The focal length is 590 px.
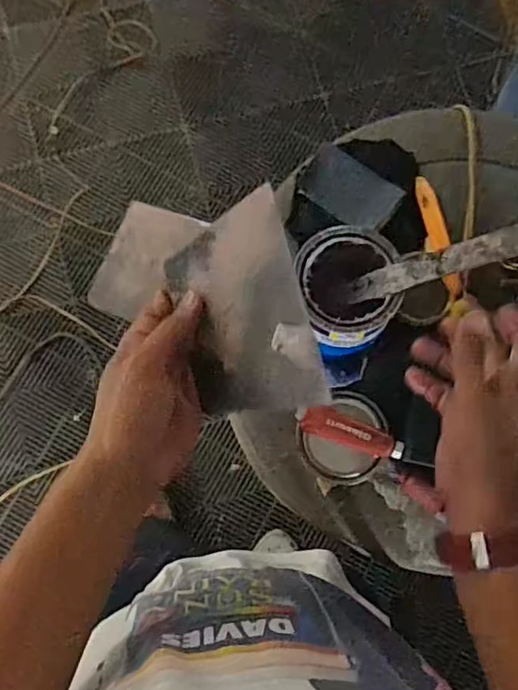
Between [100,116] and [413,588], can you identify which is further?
[100,116]

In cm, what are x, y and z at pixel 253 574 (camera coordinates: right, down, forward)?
(-0.5, 19.3, 48.3)

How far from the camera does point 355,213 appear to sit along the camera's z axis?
0.681 m

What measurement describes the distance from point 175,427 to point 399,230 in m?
0.396

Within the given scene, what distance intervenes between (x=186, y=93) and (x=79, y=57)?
0.980 ft

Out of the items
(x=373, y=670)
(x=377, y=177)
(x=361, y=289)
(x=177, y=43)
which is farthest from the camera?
(x=177, y=43)

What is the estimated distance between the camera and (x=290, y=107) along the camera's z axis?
1.709 metres

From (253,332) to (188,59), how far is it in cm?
151.9

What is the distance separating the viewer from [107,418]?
37.8 cm

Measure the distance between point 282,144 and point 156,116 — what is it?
0.348 metres

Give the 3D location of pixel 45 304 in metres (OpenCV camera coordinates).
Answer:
(-0.541, -0.099, 1.543)

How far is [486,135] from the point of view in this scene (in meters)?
1.327

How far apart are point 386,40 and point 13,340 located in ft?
4.233

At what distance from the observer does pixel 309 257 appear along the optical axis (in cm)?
56.1

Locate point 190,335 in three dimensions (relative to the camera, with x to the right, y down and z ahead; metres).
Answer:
(-0.046, -0.006, 0.404)

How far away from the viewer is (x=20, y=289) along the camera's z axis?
153.2 centimetres

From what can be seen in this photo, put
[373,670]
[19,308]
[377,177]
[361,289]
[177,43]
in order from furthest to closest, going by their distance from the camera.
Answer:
[177,43]
[19,308]
[377,177]
[361,289]
[373,670]

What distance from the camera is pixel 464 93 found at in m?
1.697

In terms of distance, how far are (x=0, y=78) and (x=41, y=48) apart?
0.139 meters

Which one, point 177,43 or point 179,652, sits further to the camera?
point 177,43

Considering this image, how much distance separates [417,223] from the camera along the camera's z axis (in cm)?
68.4

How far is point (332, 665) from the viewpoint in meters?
0.344

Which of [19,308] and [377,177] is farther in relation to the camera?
[19,308]
